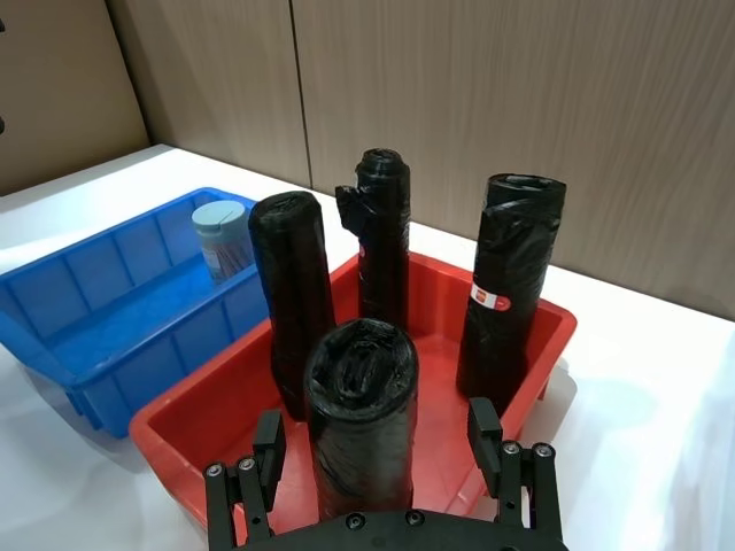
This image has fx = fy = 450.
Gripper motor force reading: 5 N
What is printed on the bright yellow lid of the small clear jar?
The jar's lid is not bright yellow; it is a pale blue-green.
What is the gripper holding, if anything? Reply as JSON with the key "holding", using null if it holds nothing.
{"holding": null}
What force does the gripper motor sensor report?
5 N
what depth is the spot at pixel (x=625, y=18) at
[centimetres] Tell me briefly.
34.4 cm from the camera.
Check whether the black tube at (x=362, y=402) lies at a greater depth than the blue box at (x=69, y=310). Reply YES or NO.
NO
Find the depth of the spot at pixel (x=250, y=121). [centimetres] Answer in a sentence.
Its depth is about 66.1 cm.
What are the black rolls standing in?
The red bin
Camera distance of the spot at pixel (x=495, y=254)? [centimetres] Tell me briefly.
Close to 27.2 cm.
